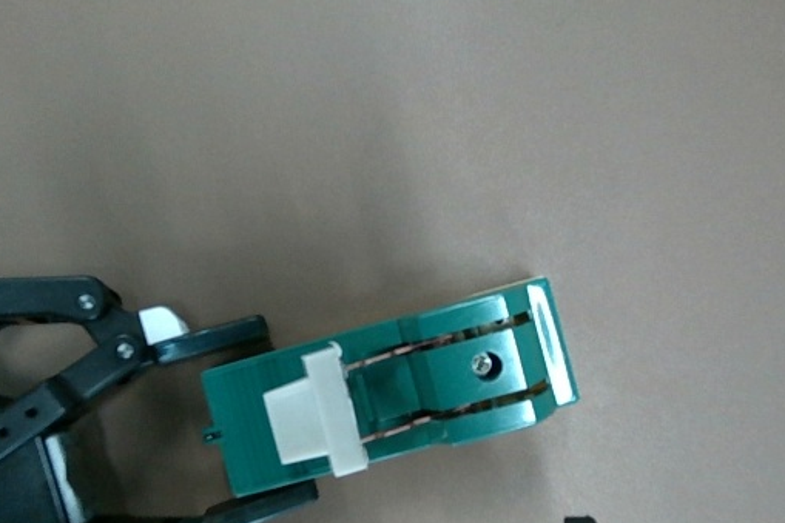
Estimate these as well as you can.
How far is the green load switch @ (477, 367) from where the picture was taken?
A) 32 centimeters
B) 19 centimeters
B
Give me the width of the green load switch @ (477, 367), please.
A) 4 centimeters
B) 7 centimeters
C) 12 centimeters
A
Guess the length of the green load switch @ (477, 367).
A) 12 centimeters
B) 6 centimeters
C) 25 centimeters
A
